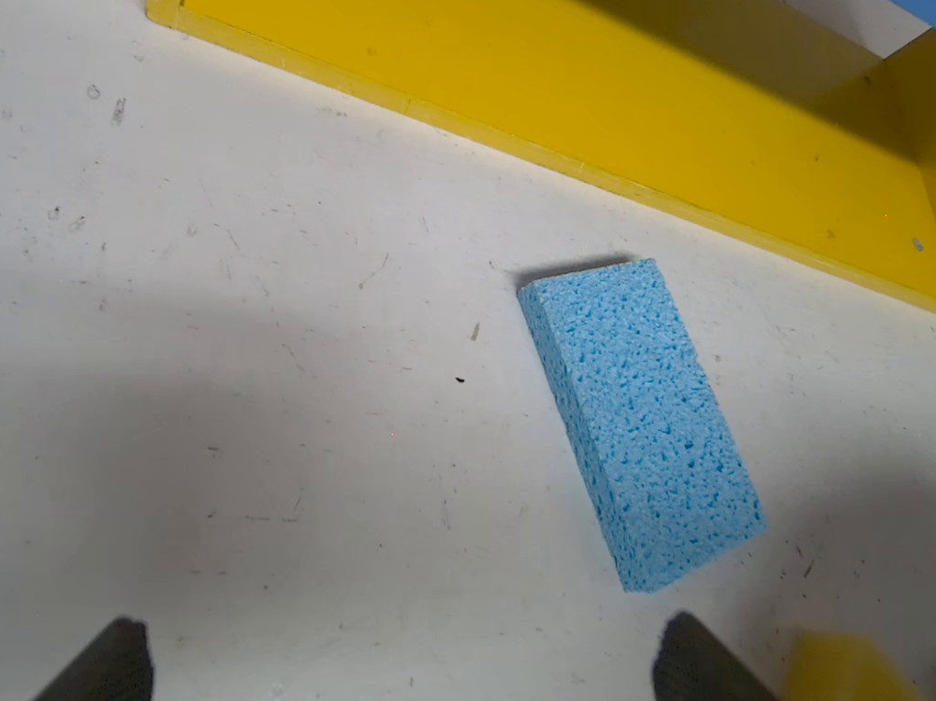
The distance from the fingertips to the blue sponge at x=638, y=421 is 7 inches.
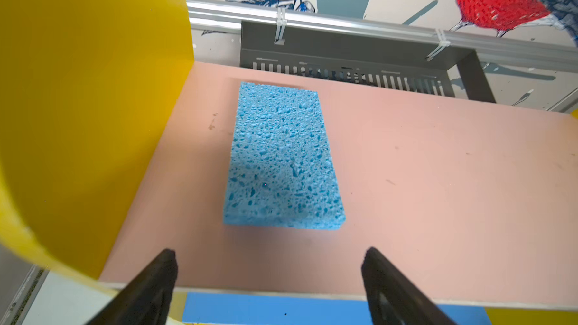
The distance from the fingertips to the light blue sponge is 3 inches.
